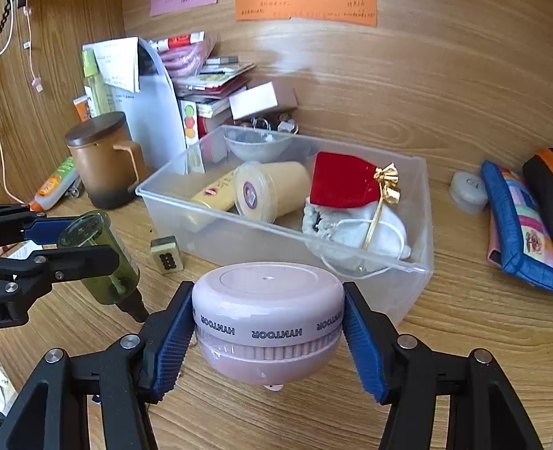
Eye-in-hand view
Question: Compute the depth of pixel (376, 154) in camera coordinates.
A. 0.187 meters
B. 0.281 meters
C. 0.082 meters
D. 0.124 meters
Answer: B.

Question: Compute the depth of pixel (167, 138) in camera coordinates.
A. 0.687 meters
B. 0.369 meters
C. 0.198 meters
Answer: B.

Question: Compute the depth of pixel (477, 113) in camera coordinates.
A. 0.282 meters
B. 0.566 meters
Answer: A.

